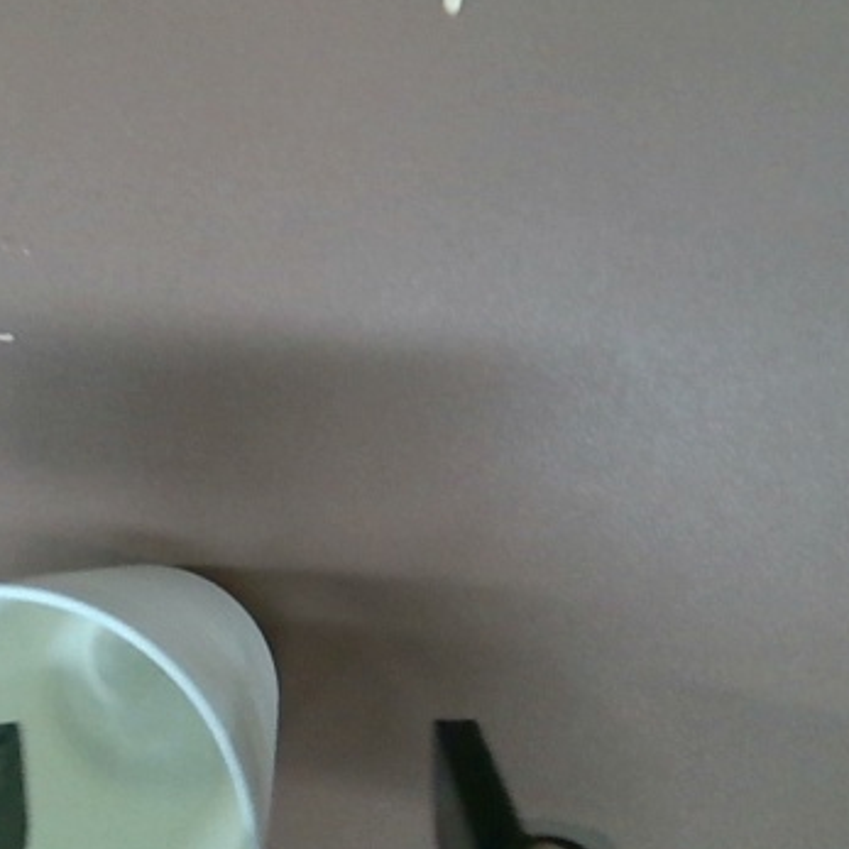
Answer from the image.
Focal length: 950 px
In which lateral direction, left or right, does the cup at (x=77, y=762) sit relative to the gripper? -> left
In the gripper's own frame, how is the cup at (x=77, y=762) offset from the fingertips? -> left 36 mm, down 23 mm, forward 42 mm
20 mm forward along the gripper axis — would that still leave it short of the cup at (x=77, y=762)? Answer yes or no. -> yes
